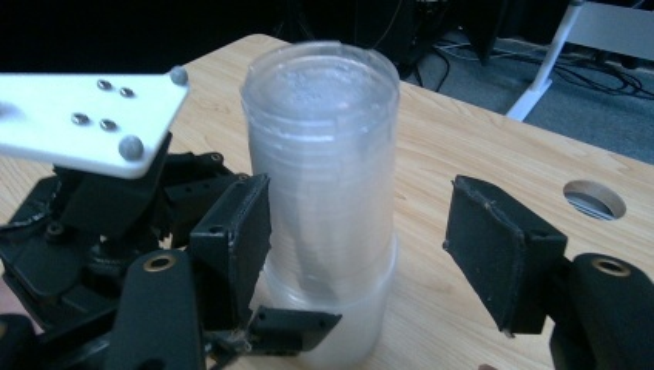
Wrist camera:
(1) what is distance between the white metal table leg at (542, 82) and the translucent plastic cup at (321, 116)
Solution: 171.2 centimetres
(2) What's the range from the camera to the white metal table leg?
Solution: 146.3 centimetres
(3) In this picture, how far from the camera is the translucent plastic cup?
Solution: 10.5 centimetres
